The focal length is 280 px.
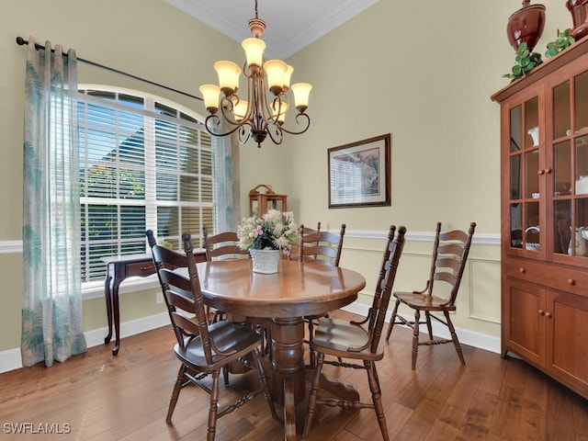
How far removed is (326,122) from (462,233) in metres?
2.16

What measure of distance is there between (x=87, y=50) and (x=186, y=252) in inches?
102

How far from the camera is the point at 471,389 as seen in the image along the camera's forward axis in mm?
1847

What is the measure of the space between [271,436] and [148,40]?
364 centimetres

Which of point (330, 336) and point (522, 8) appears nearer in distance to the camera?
point (330, 336)

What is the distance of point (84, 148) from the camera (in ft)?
8.61

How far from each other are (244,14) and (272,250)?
124 inches

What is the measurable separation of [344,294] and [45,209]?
241 cm

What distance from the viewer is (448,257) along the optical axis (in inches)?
101

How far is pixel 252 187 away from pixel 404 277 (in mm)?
2257

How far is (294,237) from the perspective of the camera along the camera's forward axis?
177 cm

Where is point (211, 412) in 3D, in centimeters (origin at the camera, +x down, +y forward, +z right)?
(90, 131, -38)

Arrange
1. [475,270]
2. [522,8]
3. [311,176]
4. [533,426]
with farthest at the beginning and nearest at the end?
[311,176]
[475,270]
[522,8]
[533,426]

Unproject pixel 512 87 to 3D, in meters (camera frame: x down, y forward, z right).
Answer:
(-0.96, 2.04, 1.59)

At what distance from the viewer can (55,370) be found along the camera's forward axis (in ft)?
6.98

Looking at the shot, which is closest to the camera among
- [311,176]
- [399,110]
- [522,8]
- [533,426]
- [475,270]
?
[533,426]

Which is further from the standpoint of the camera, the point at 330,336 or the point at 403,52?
the point at 403,52

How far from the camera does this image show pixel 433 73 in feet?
8.92

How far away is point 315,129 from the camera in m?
3.81

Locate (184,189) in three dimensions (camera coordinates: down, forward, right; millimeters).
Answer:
(-367, 3354, -1308)

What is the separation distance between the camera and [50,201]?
226 centimetres

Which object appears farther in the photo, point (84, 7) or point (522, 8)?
point (84, 7)

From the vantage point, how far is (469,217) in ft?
8.23
